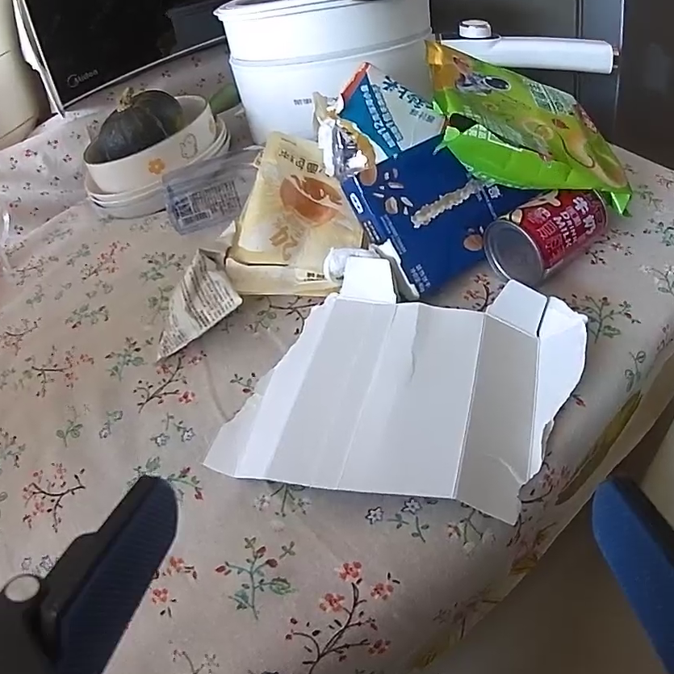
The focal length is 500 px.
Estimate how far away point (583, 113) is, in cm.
37.2
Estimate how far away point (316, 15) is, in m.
0.36
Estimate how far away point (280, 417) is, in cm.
26.4
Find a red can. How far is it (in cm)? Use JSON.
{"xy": [546, 237], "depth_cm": 29.8}
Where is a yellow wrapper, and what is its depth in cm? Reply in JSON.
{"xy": [292, 213], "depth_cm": 35.3}
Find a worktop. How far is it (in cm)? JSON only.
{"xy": [26, 415], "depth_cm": 30.3}
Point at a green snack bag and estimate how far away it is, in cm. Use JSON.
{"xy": [526, 132], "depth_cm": 31.4}
